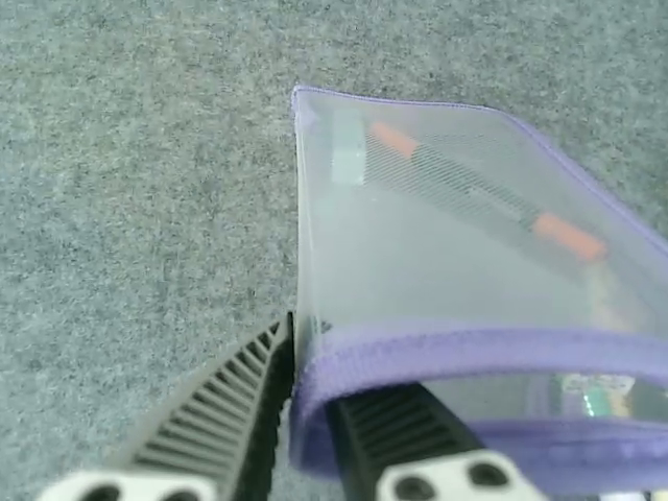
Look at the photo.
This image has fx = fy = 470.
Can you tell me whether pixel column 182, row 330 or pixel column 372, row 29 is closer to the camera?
That would be pixel column 182, row 330.
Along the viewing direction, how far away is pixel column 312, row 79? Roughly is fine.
Looks like 28 centimeters.
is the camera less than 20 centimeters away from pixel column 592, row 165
no
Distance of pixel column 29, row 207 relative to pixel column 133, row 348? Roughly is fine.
About 10 centimeters, straight-line.
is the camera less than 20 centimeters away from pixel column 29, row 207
no
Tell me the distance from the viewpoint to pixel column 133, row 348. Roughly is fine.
It's 25 centimeters away.
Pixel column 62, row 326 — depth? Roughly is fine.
Maybe 25 centimeters.
